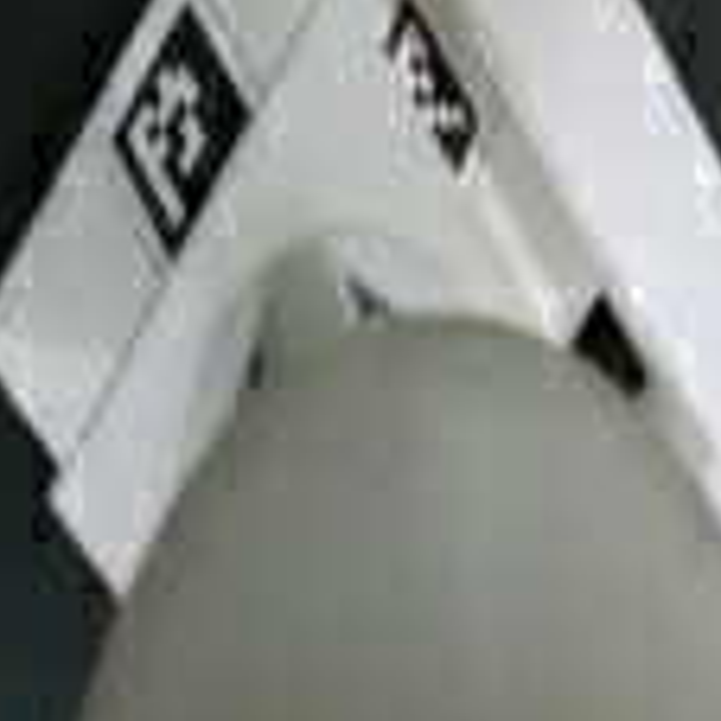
Q1. More than 0.09 metres between the camera and the point at column 98, row 98?
A1. Yes

Q2. What's the distance to the point at column 354, row 181 from the camera position? Report lengths in m. Tell me briefly.
A2. That's 0.131 metres.

Q3. Depth reading at the point at column 564, row 245? Report lengths in m. Tell me briefly.
A3. Around 0.187 metres.

